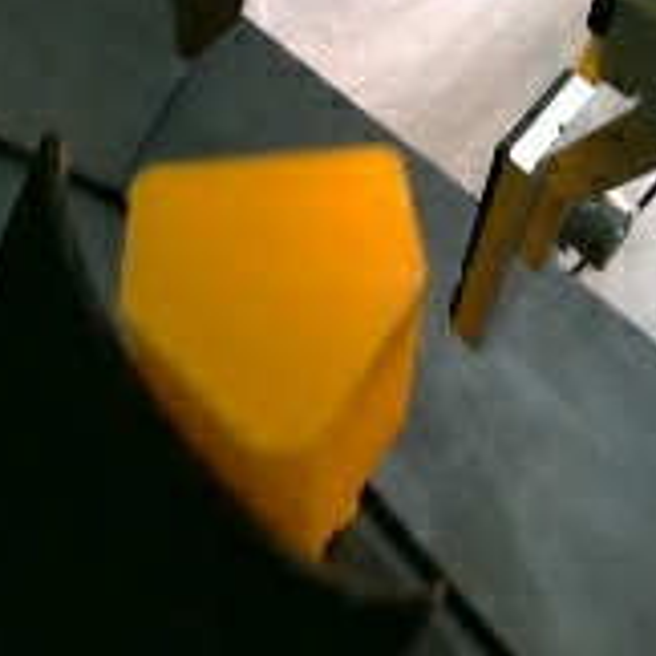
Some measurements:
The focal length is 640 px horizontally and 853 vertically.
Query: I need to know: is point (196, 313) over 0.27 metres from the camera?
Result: No
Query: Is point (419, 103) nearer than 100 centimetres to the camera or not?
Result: Yes
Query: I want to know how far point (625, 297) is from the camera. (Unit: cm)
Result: 51.7 centimetres
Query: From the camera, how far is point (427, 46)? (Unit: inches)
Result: 23.7 inches
